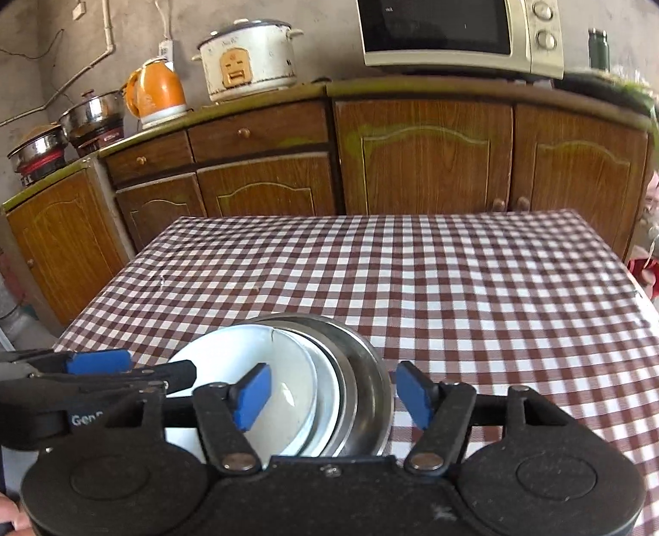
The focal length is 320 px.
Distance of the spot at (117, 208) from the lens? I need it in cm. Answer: About 92.6 cm
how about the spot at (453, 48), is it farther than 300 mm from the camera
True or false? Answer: True
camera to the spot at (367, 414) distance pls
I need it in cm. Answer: About 21.6 cm
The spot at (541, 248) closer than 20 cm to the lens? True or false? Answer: False
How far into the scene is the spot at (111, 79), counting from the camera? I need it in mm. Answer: About 1124 mm
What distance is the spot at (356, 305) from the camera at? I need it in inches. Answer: About 14.8 in
